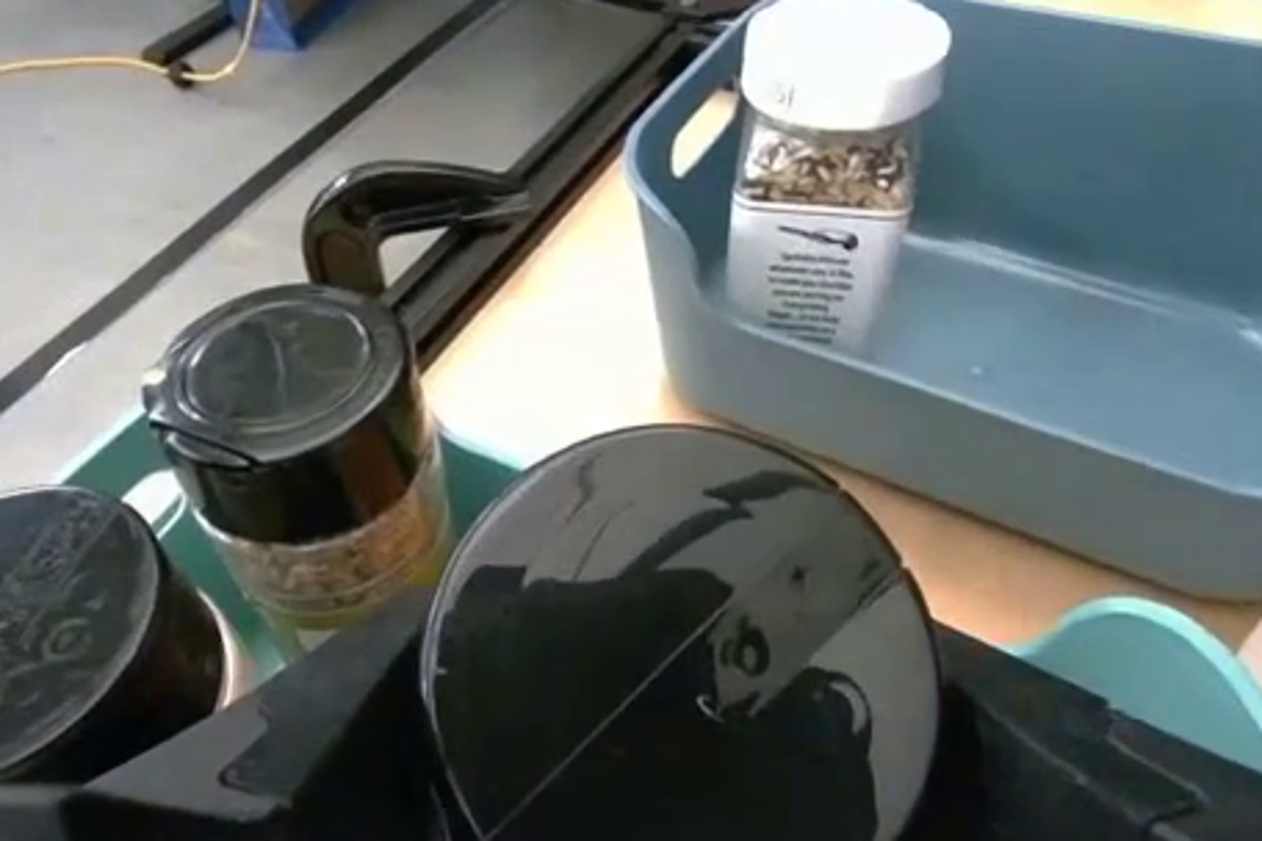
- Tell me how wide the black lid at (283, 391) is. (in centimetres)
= 4.2
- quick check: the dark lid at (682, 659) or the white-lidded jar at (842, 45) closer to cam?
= dark lid
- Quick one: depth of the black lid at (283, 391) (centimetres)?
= 14.5
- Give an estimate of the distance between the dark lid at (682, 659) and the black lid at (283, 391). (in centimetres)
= 9.1
